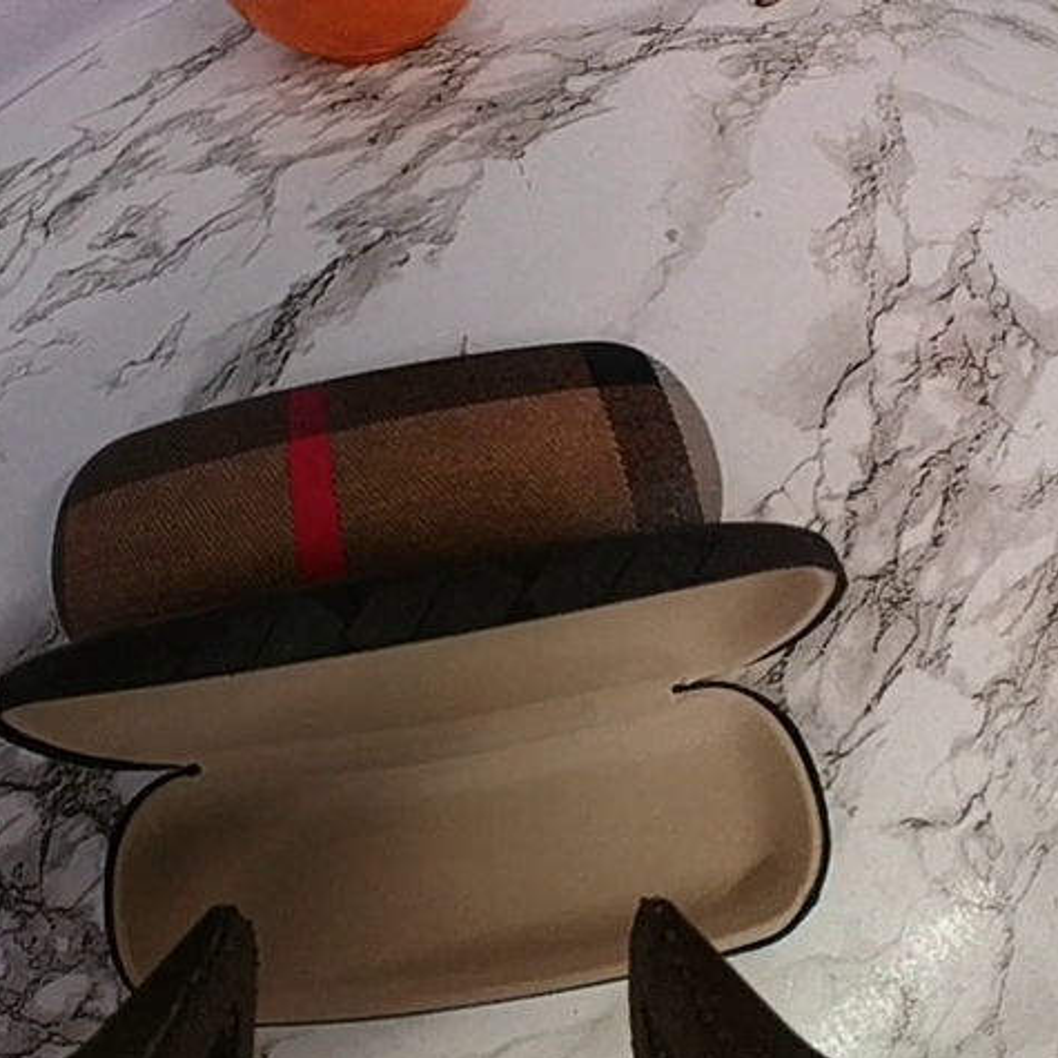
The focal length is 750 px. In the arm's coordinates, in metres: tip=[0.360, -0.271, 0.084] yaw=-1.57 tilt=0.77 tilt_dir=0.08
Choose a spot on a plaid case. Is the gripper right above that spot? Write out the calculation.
Plaid case: at (471, 457)
Going straight down, the gripper lands at: (467, 888)
Gap right in the image ~ 0.005 m
Gap up in the image ~ 0.088 m
Image right, in the arm's axes = (cos(yaw), sin(yaw)) = (cos(-1.57), sin(-1.57)) = (0.001, -1.000)
Image up, in the arm's axes = (-sin(yaw), cos(yaw)) = (1.000, 0.001)
Move = gap right * image right + gap up * image up = 0.005 * (0.001, -1.000) + 0.088 * (1.000, 0.001) = (0.088, -0.005) m
Target = tip + move = (0.360, -0.271) + (0.088, -0.005) = (0.448, -0.276) m
Distance to move = sqrt(0.088**2 + (-0.005)**2) = 0.088 m
Lined up (within 0.02 m)? 0.088 >= 0.02, so no
